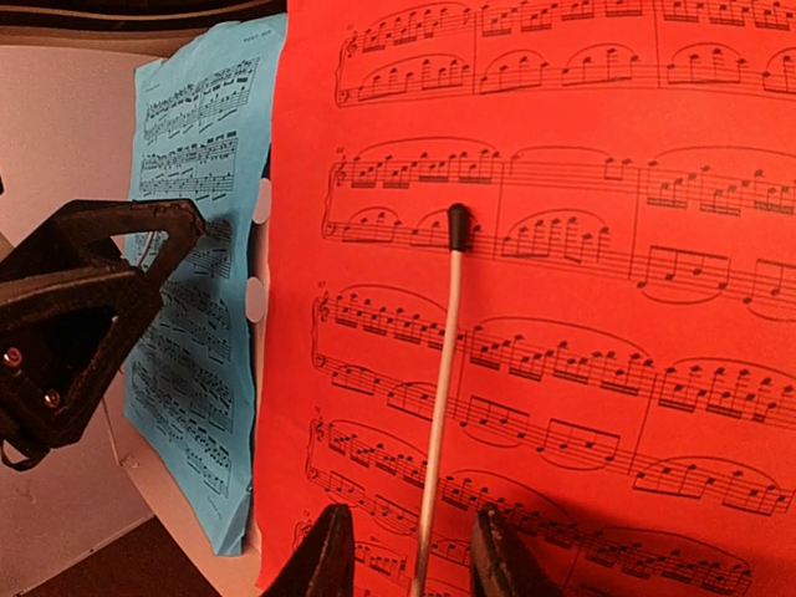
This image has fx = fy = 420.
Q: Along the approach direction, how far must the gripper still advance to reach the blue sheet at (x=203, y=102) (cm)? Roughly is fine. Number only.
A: 15
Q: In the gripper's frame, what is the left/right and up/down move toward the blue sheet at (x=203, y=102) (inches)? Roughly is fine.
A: 4 left; 4 up
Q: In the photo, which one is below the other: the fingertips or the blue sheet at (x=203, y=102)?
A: the fingertips
